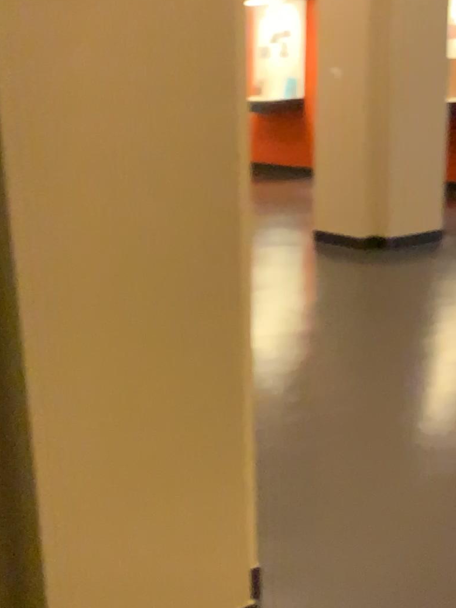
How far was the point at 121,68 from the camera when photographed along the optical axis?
186cm

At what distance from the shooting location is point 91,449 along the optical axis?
197 centimetres

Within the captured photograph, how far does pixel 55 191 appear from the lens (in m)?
1.82

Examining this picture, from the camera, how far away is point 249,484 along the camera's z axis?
7.47 ft

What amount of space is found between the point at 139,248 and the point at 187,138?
0.25 metres

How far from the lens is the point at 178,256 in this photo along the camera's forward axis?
79.7 inches

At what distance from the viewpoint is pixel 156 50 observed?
1.90m

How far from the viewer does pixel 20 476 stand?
1.89 m

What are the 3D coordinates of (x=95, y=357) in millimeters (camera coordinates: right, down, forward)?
(-275, 111, 1941)

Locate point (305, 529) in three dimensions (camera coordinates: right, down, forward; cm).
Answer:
(24, 70, 292)

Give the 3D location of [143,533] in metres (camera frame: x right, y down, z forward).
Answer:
(-0.19, 0.52, 2.10)

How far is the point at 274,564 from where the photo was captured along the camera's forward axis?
2704 mm

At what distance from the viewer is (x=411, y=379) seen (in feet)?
13.8
